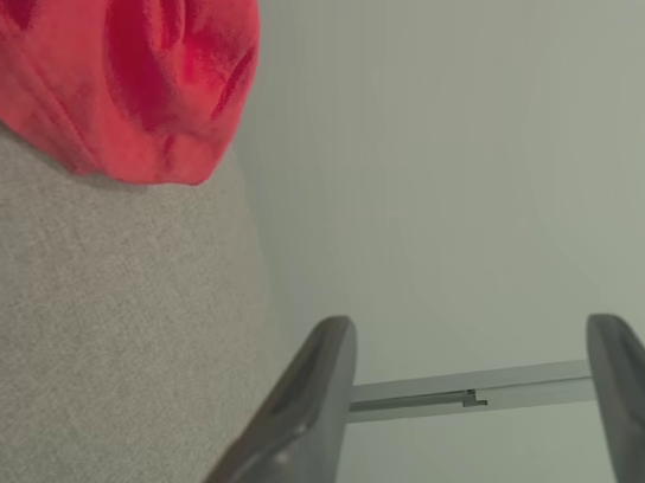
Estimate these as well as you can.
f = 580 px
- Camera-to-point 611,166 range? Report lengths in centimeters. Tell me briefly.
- The camera sees point 611,166 at a depth of 57.8 centimeters.
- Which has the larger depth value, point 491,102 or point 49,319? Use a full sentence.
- In terms of distance to the camera, between point 491,102 and point 49,319 the larger belongs to point 491,102.
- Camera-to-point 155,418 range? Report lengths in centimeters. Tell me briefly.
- Looking through the camera, point 155,418 is about 26.0 centimeters away.
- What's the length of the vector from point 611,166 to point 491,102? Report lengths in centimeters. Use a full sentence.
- The actual distance between point 611,166 and point 491,102 is close to 14.7 centimeters.
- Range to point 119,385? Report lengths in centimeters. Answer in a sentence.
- The distance from the camera to point 119,385 comes out to 24.3 centimeters.
